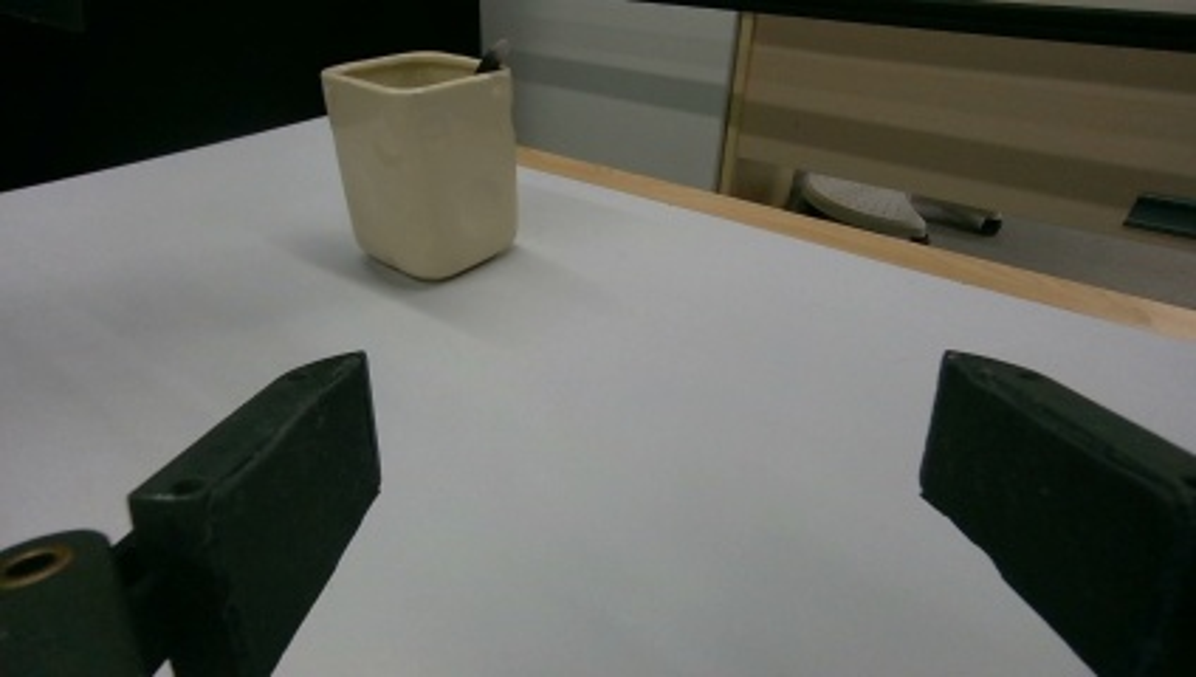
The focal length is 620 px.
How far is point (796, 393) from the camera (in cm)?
27.7
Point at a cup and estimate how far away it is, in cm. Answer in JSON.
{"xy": [416, 111], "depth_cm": 29.3}
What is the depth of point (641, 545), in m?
0.207
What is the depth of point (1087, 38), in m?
0.820
